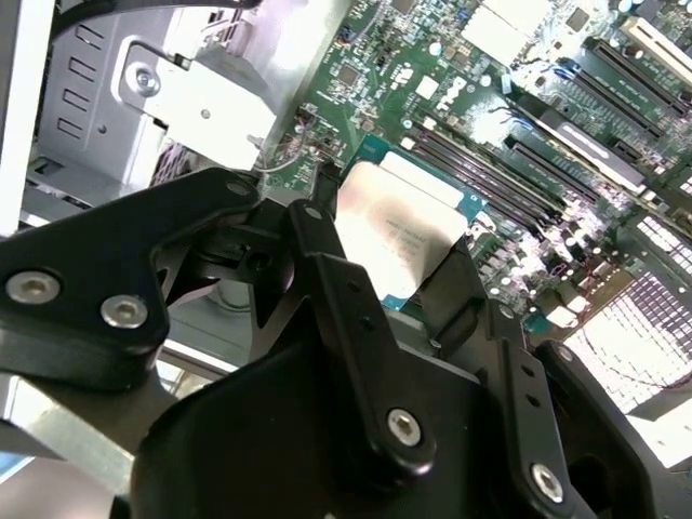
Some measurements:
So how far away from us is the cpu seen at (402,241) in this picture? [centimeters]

about 14.7 centimeters

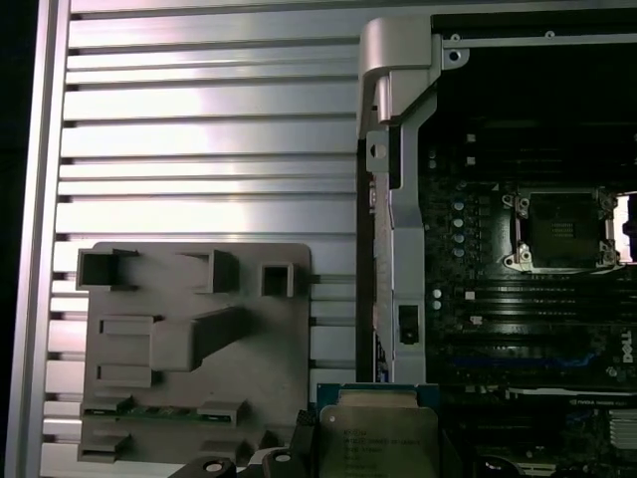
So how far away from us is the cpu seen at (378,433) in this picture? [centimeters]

about 14.0 centimeters

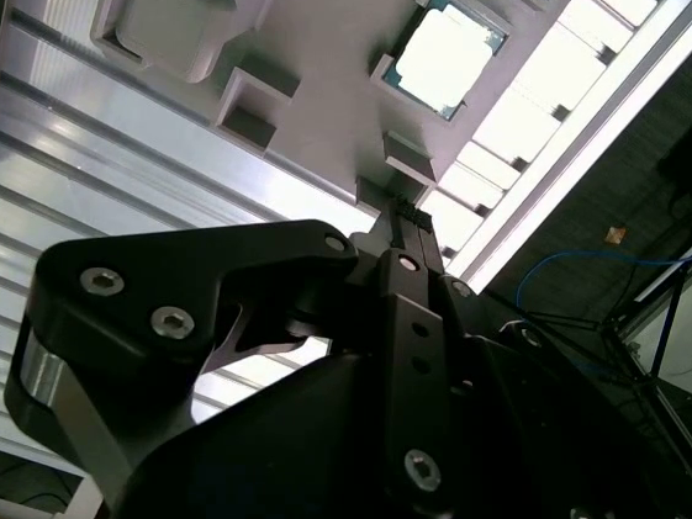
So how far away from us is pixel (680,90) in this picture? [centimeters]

about 105.3 centimeters

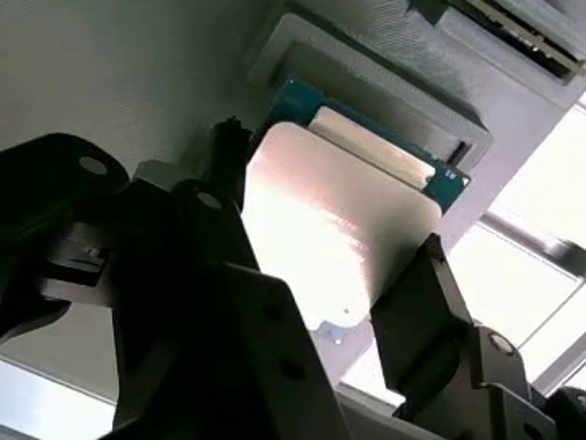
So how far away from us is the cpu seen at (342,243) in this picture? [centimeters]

about 14.6 centimeters

